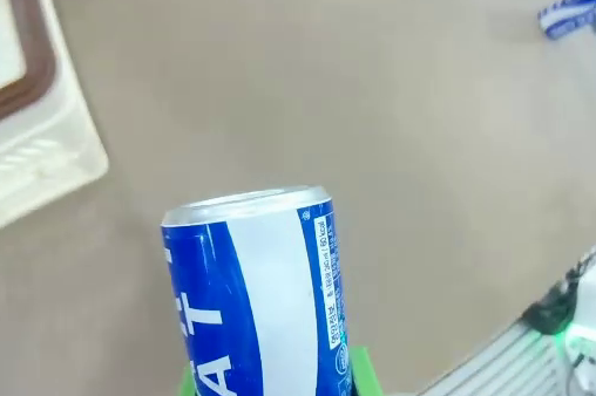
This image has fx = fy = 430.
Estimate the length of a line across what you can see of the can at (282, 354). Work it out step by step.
True span ≈ 4.4 cm
Endpoints: (192, 367), (347, 345)
Apparent span = √((347 - 192)² + (367 - 345)²) = 157 px
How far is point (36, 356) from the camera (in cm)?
32.8
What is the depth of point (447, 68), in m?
0.491
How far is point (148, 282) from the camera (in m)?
0.362
